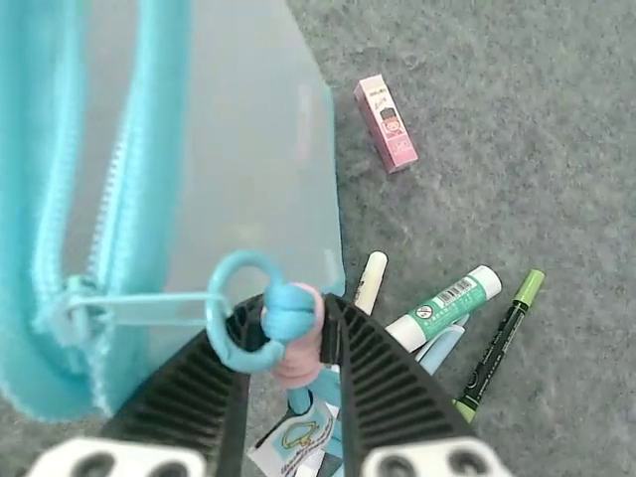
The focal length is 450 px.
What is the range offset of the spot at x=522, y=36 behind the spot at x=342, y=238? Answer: about 0.048 metres
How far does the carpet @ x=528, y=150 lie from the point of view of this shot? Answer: about 0.310 metres
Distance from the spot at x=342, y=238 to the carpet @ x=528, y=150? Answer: about 0.147 metres
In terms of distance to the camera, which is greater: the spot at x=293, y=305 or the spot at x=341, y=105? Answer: the spot at x=341, y=105
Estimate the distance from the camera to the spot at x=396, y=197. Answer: about 0.285 metres
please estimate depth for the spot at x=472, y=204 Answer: about 0.296 metres
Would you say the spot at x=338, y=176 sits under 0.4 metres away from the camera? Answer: yes
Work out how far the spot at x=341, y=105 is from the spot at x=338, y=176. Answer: about 0.046 metres
